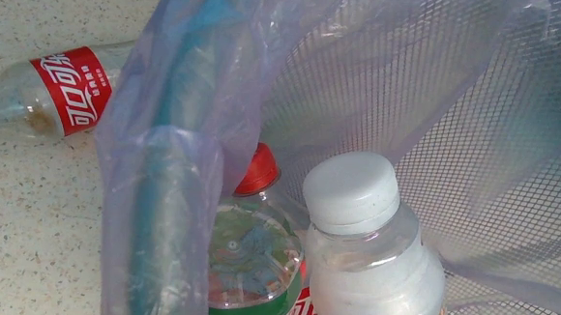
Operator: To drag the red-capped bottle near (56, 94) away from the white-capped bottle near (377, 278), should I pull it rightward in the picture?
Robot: no
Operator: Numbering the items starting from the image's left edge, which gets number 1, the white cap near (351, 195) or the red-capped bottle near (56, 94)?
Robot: the red-capped bottle
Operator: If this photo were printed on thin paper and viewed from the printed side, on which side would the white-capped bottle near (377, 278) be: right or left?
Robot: right
